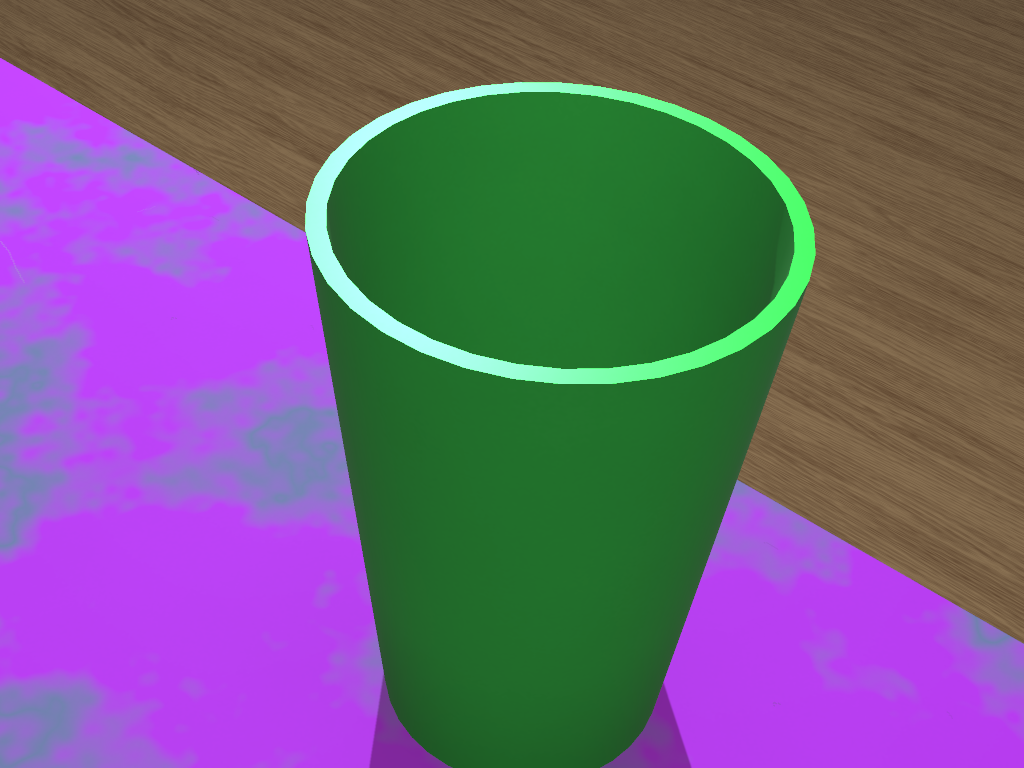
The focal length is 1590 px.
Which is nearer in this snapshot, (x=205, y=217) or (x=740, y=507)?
(x=740, y=507)

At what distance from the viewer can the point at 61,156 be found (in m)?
0.42

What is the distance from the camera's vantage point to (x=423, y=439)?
220 mm

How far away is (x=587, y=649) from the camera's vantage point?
252 millimetres

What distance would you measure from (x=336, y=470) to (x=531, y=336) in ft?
0.24

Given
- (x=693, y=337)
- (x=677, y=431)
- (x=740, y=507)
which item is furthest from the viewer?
(x=740, y=507)

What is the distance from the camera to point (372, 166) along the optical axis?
0.25 meters

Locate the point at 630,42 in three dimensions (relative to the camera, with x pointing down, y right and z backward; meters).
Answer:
(-0.439, 0.152, -2.040)

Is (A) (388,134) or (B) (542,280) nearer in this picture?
(A) (388,134)

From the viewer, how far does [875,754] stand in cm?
29.1

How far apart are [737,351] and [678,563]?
4.8 cm

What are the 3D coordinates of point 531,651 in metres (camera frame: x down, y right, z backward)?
(0.042, 0.003, -0.250)

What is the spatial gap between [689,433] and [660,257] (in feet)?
0.18

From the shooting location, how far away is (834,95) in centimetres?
196.7

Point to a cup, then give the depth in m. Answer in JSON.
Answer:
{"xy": [538, 472], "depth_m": 0.218}

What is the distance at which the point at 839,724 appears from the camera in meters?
0.30

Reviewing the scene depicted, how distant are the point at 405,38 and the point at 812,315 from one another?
2.271ft

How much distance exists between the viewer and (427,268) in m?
0.27
